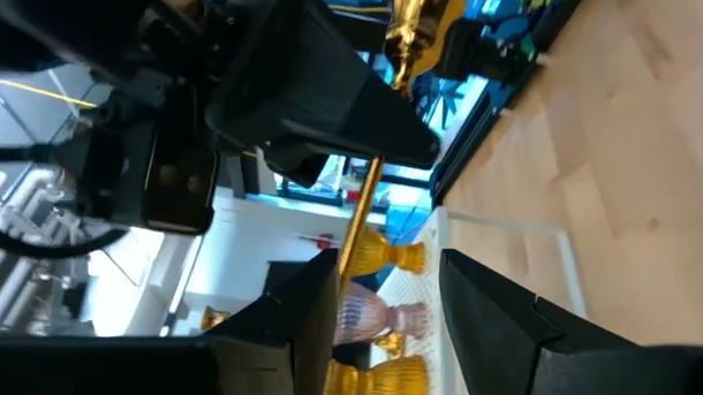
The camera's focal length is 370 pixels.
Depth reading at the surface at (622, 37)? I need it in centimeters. ~38.1 cm.
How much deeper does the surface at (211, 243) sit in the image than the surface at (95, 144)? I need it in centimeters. ~385.7 cm.
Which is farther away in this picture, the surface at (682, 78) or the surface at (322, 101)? The surface at (682, 78).
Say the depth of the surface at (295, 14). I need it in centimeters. ~13.4 cm.
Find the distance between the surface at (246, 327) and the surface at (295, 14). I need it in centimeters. ~11.4 cm.
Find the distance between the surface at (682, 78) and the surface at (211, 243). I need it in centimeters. ~413.9 cm.
